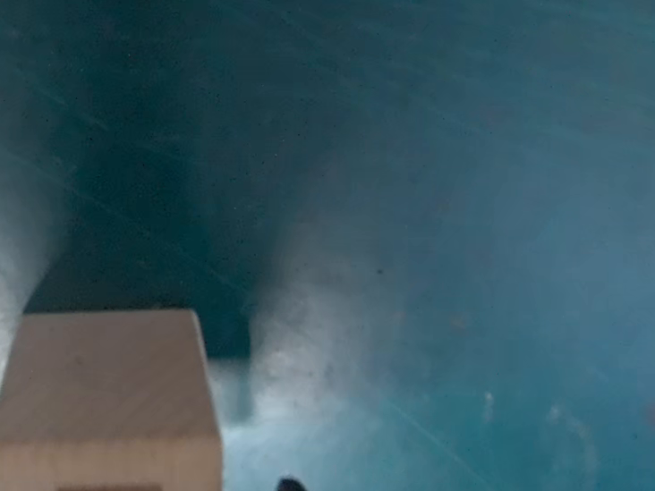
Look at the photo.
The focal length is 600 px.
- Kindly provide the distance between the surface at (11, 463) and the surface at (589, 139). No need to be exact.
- around 10 cm
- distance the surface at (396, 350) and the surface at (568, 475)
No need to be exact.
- around 4 cm
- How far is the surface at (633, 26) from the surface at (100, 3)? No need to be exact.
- around 8 cm
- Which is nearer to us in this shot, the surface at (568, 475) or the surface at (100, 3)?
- the surface at (100, 3)
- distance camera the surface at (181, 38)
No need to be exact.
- around 8 cm
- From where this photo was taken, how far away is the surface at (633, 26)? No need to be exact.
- around 11 cm
